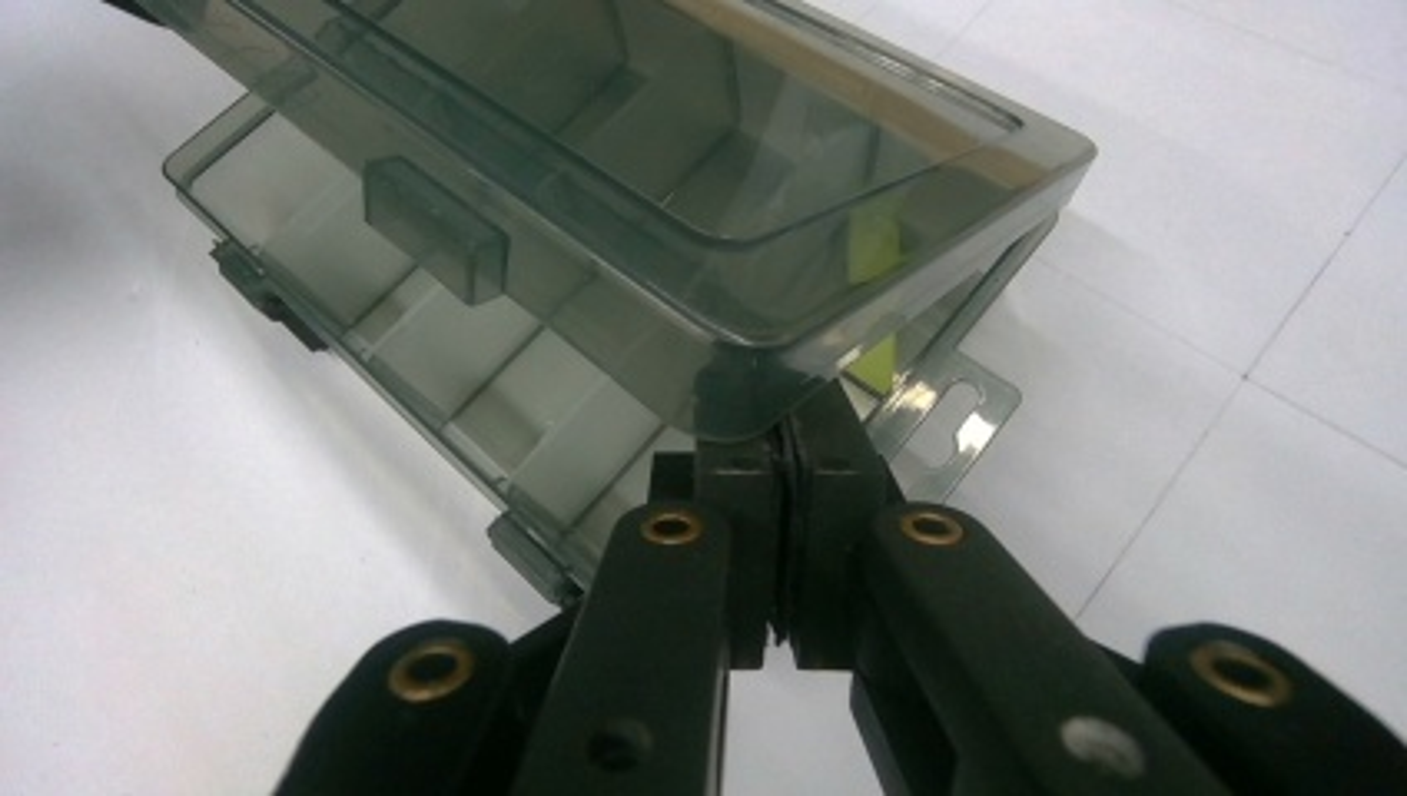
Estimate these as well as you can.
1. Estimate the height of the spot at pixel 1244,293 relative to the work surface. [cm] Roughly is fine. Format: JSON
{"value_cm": 0}
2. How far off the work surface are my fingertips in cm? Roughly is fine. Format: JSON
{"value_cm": 7}
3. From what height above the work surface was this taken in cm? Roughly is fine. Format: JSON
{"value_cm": 18}
